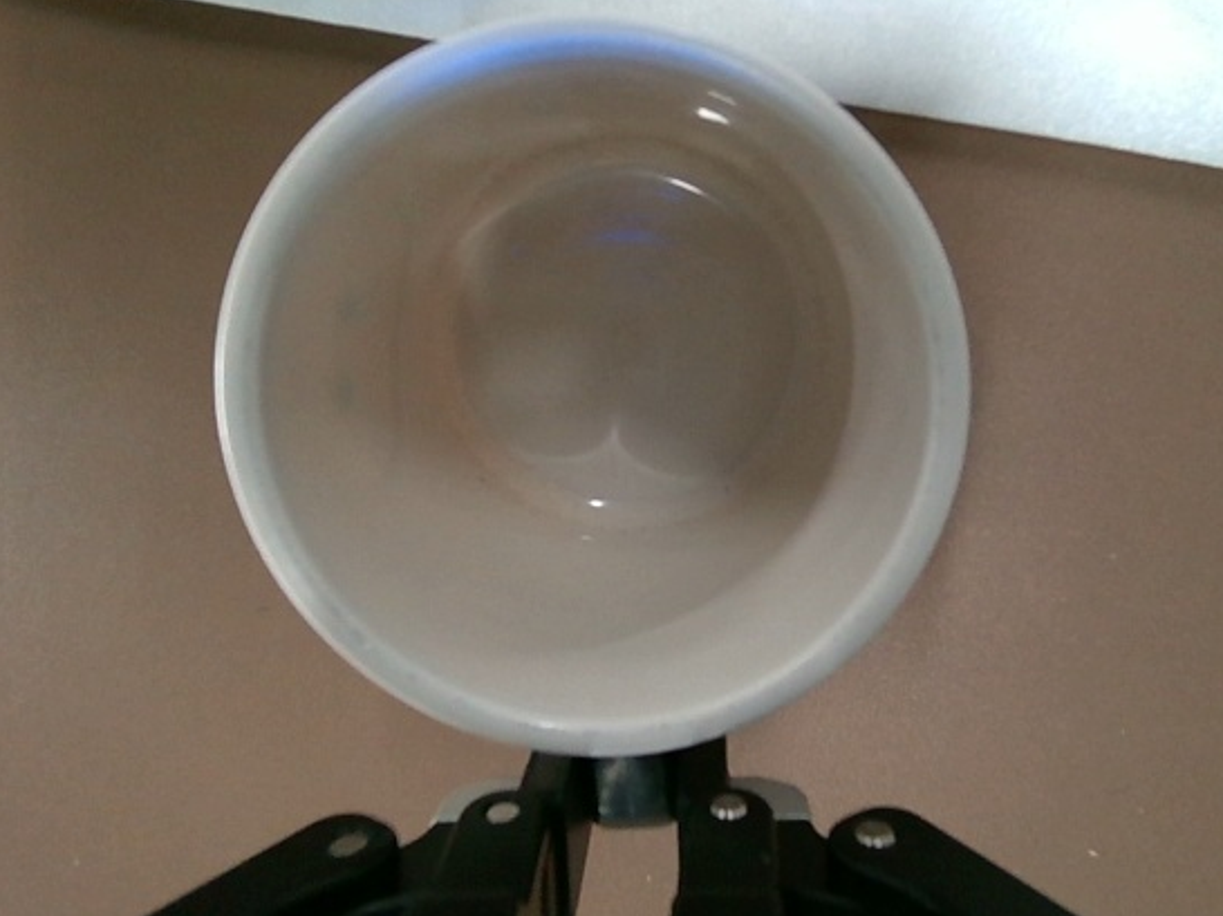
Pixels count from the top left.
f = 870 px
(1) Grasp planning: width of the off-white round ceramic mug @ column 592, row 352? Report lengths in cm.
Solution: That'd be about 10.5 cm.
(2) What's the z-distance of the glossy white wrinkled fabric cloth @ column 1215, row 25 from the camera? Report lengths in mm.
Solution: Approximately 177 mm.
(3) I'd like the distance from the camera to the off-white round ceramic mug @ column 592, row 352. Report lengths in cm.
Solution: Maybe 18.3 cm.
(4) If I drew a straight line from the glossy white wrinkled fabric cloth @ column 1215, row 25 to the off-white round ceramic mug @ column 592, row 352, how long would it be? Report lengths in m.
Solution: ~0.145 m
